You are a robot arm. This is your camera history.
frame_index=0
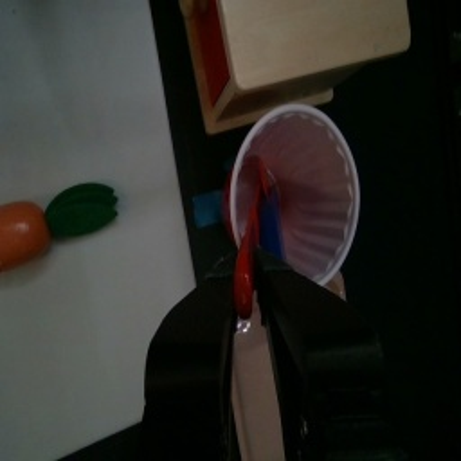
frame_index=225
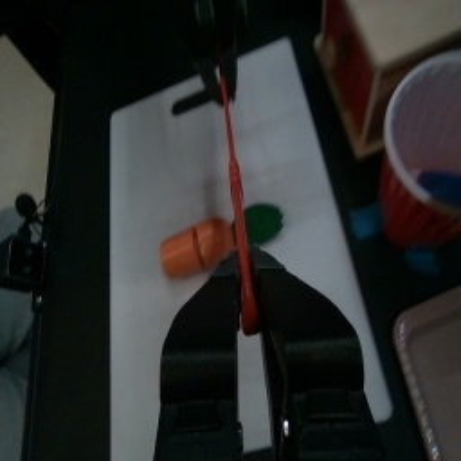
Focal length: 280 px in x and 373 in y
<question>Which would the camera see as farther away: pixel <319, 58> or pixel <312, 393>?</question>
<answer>pixel <319, 58></answer>
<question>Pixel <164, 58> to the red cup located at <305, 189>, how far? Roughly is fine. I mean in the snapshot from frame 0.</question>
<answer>approx. 172 millimetres</answer>
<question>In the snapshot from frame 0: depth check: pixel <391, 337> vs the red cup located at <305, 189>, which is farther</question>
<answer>pixel <391, 337></answer>
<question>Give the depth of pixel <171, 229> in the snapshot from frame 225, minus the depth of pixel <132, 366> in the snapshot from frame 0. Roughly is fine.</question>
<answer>83 millimetres</answer>
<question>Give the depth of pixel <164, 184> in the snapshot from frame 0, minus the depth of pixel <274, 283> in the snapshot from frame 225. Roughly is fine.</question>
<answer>182 millimetres</answer>
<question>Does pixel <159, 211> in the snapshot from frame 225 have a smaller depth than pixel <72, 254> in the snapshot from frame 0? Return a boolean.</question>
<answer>false</answer>
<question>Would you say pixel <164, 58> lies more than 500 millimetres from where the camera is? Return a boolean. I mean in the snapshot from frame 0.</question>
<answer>false</answer>
